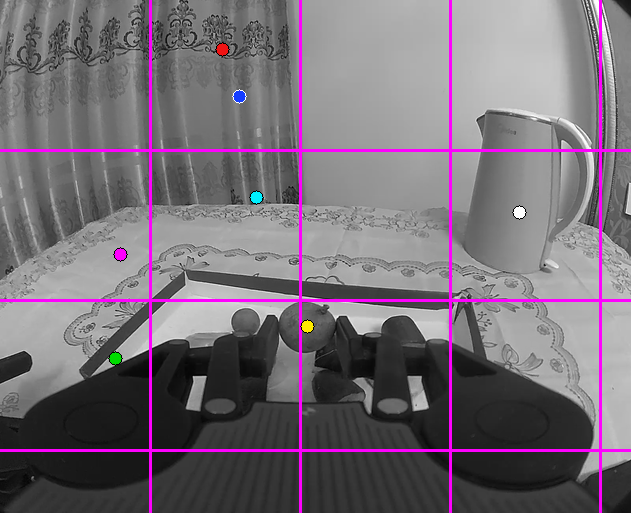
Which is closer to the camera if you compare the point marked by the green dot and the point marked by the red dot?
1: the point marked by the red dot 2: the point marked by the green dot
2
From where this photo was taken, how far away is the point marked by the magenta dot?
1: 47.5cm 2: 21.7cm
1
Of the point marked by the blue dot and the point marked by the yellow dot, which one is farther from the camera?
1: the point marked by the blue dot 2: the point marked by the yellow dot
1
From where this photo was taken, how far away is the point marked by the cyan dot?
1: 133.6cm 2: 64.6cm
1
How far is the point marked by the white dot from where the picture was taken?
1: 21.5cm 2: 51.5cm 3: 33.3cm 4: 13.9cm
3
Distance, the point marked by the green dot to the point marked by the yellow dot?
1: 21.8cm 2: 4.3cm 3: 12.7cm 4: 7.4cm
1
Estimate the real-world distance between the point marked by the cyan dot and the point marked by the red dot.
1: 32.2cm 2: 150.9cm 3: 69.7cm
3
